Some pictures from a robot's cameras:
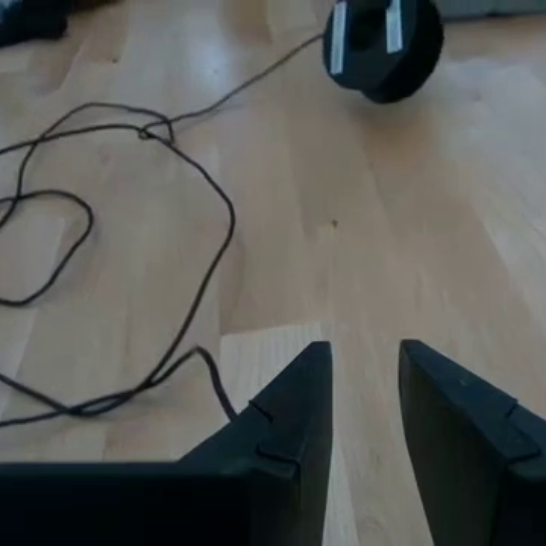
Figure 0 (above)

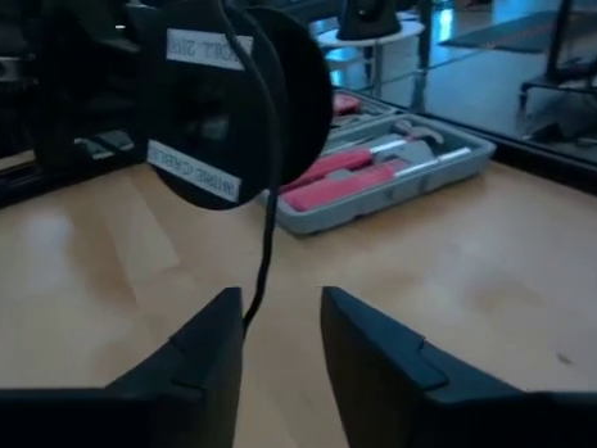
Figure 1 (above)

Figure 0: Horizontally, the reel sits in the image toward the right.
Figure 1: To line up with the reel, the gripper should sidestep left.
